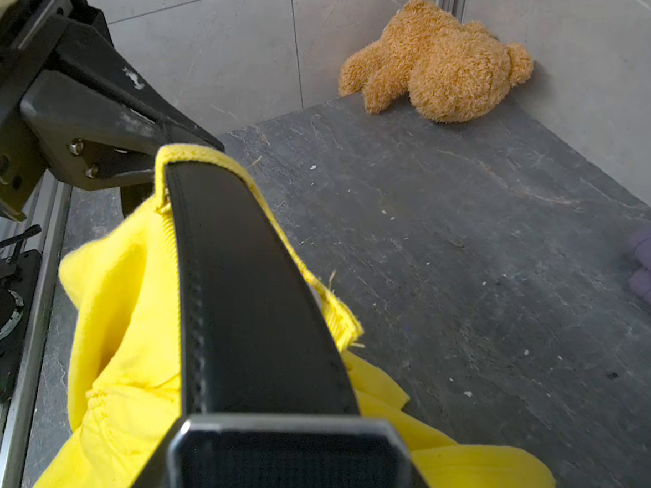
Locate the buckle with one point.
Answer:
(290, 483)

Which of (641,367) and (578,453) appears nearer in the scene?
(578,453)

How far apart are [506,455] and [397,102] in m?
0.486

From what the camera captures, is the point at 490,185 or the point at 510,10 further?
the point at 510,10

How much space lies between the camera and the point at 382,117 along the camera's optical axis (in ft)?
1.978

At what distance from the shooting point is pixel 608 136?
50.0cm

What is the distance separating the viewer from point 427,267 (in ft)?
1.411

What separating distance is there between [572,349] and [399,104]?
1.337 feet

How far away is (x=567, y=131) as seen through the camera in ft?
1.792

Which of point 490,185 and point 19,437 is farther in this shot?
point 490,185

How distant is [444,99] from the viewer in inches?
19.44

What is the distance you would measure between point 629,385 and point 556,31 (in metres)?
0.415

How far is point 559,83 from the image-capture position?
1.764 ft

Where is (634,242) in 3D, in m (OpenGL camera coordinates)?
(0.302, 0.003, -0.407)

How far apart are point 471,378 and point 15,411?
0.446 meters

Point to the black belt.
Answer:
(250, 293)

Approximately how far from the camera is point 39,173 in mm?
162

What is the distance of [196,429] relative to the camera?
6.3 cm

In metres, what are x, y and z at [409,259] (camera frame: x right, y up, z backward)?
(0.091, -0.015, -0.437)
